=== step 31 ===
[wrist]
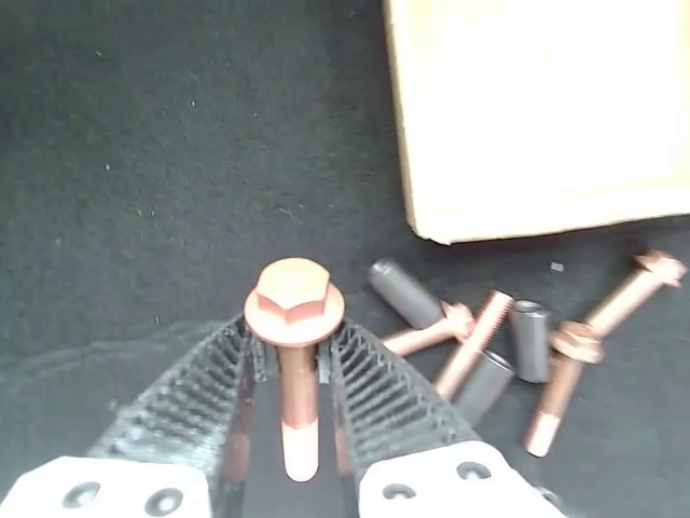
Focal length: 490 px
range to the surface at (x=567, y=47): 191 millimetres
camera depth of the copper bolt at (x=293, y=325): 115 millimetres
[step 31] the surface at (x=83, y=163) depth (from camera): 210 millimetres
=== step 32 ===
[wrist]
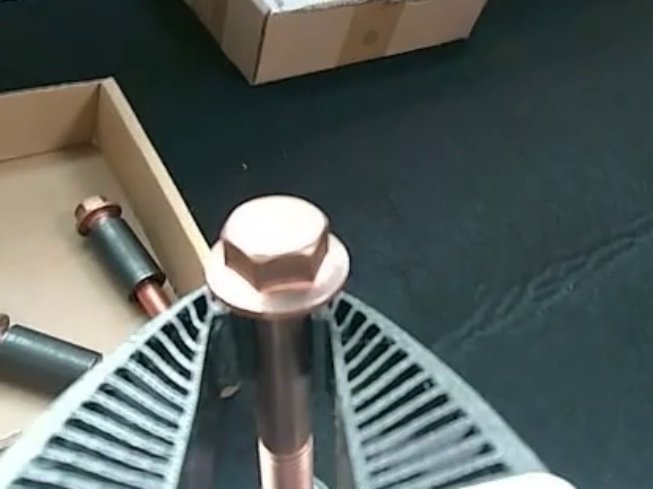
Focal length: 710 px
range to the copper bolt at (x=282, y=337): 113 millimetres
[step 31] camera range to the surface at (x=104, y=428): 243 millimetres
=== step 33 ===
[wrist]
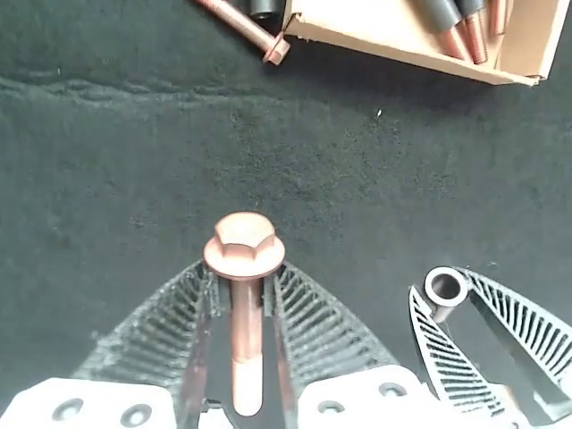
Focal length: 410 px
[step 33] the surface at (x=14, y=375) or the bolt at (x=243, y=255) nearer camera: The bolt at (x=243, y=255)
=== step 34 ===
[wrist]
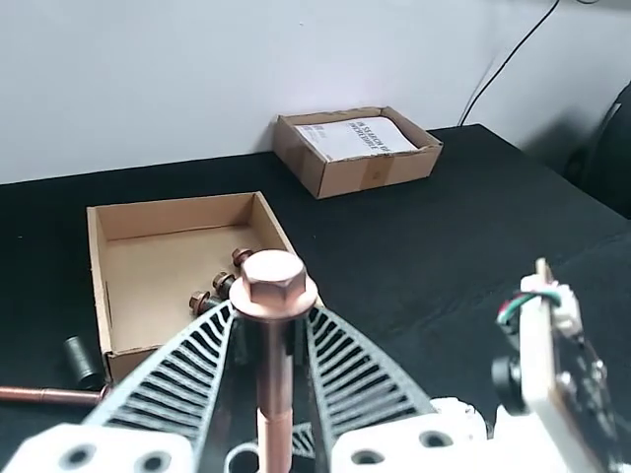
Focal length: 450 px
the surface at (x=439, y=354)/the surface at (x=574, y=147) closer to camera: The surface at (x=439, y=354)
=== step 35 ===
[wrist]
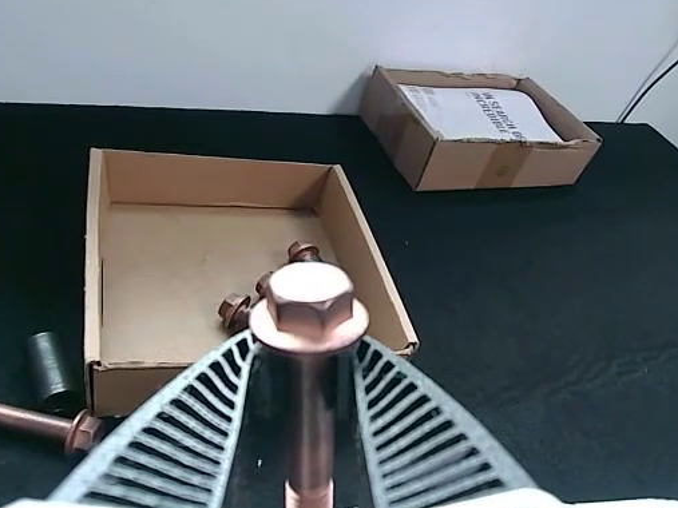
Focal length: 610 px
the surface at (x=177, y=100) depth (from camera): 468 millimetres
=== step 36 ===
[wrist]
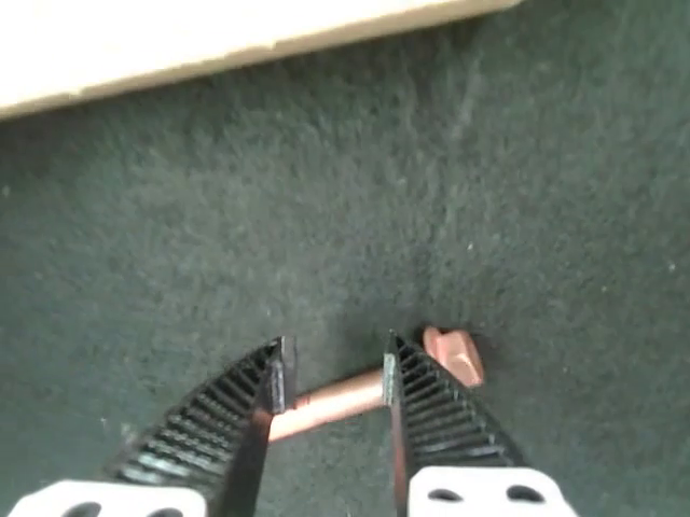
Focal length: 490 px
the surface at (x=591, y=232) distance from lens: 112 millimetres
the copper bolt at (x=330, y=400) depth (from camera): 143 millimetres
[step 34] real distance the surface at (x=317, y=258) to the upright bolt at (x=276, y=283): 340 millimetres
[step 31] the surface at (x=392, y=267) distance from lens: 212 millimetres
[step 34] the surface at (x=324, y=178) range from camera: 505 millimetres
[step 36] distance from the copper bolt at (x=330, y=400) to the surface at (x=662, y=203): 97 millimetres
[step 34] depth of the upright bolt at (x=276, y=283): 107 millimetres
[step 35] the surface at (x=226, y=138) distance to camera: 466 millimetres
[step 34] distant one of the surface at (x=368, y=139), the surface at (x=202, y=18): The surface at (x=368, y=139)
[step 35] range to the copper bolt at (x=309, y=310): 109 millimetres
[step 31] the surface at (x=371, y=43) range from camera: 198 millimetres
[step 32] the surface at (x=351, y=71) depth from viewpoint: 451 millimetres
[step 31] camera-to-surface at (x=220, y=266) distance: 222 millimetres
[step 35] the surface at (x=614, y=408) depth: 388 millimetres
